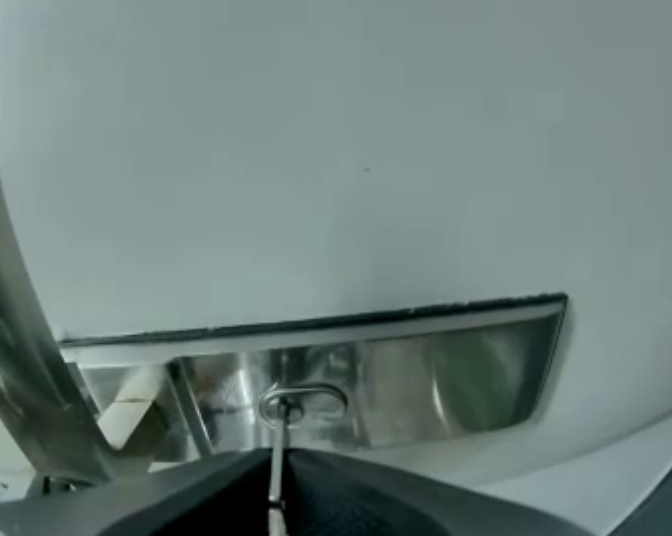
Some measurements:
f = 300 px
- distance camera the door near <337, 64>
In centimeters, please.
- It's 19.4 centimeters away.
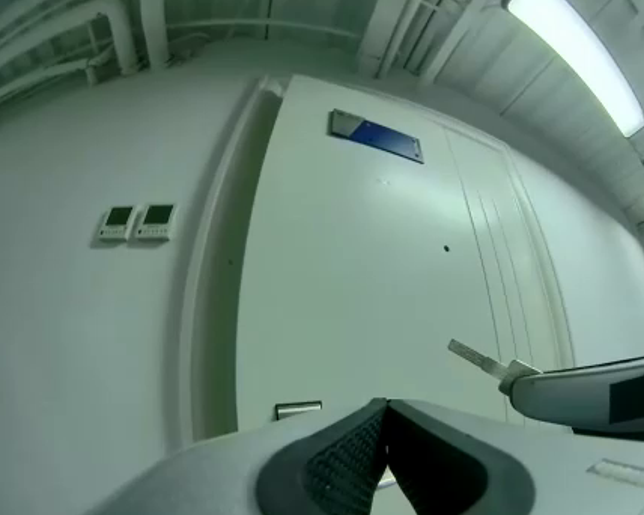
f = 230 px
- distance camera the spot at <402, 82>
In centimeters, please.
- It's 84.3 centimeters away.
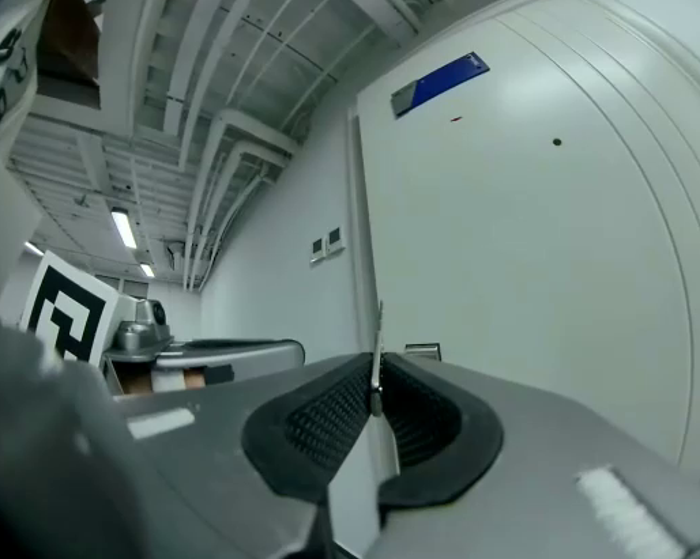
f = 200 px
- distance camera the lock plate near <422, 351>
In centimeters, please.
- It's 35.1 centimeters away.
